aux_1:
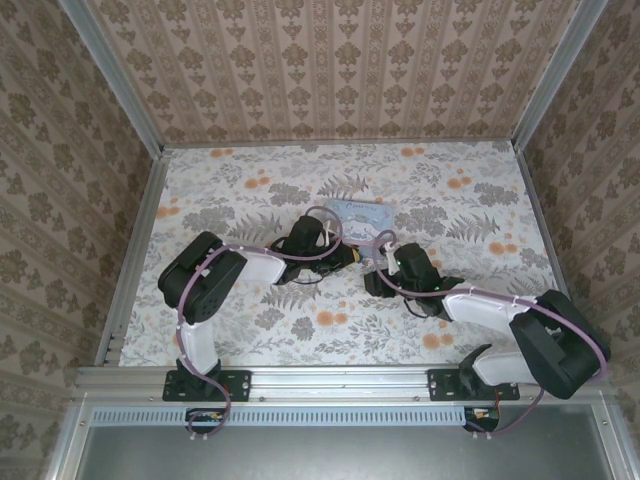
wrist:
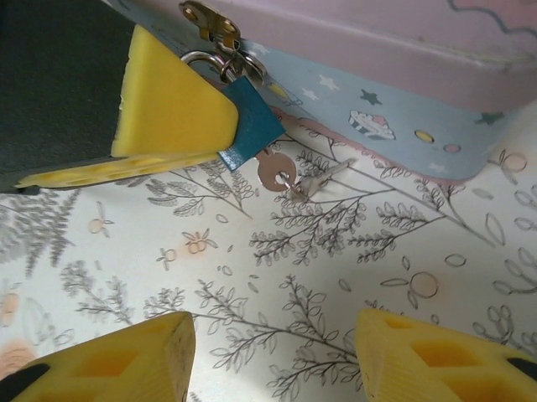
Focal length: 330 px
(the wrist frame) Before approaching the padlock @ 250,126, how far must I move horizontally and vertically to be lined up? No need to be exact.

left: 1 centimetre / up: 5 centimetres

